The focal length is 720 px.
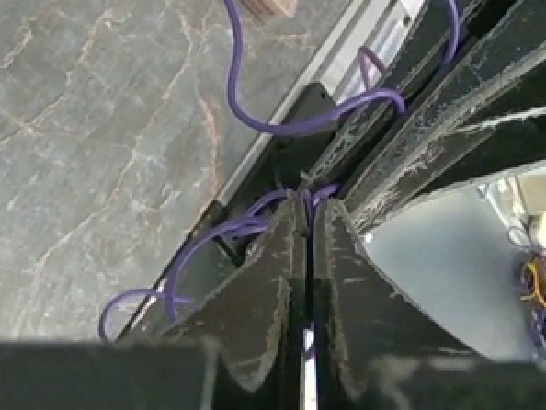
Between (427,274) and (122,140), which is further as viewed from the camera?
(427,274)

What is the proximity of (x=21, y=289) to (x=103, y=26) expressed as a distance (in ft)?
0.620

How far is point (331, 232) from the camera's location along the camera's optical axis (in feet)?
0.410

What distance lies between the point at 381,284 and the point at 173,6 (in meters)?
0.499

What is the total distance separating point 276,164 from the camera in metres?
0.604

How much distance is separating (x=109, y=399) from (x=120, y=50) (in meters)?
0.501

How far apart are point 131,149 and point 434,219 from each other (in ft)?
1.309

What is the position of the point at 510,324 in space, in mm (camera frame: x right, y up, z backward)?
(291, -145, -886)

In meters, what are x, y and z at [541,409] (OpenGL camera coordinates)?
(0.013, -0.009, -0.034)

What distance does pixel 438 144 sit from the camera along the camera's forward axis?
0.539ft

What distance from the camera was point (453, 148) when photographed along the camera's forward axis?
0.175 m

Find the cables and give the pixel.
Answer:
(234, 59)

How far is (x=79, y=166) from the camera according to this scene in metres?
0.483

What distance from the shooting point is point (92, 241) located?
1.588 ft

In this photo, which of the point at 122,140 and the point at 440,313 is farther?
the point at 122,140

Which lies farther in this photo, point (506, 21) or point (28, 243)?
point (28, 243)

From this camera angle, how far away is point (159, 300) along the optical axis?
1.683 ft

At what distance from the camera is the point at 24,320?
0.445m
